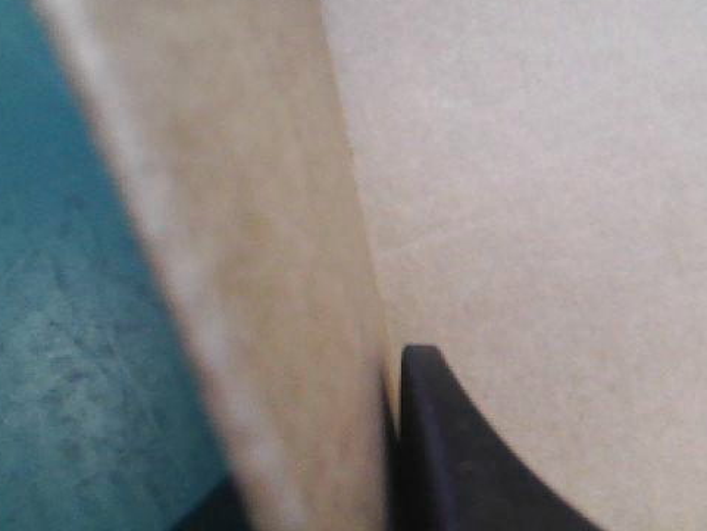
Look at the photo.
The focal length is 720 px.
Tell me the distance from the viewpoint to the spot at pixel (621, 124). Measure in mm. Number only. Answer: 175
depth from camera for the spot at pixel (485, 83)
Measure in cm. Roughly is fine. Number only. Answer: 17
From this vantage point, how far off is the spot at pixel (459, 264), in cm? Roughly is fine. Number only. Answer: 18
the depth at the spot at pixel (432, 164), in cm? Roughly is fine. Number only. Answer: 18
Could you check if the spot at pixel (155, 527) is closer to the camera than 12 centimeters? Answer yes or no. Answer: no
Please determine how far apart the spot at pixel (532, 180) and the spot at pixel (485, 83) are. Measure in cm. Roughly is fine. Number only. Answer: 3
